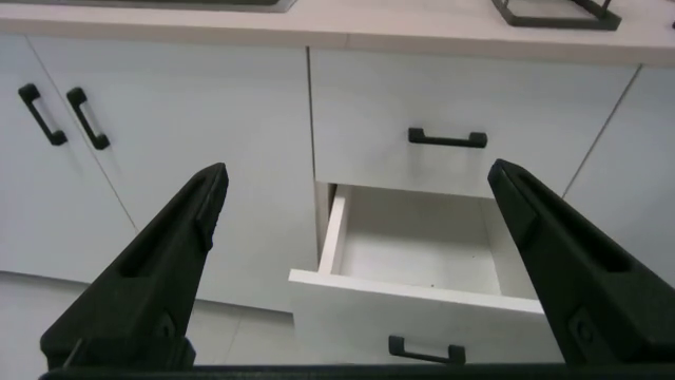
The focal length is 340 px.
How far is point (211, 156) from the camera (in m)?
0.55
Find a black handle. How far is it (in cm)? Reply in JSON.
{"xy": [76, 95], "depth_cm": 49.5}
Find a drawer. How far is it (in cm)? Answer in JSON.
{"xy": [538, 105], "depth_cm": 43.0}
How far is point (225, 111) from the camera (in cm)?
49.4
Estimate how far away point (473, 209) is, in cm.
75.2
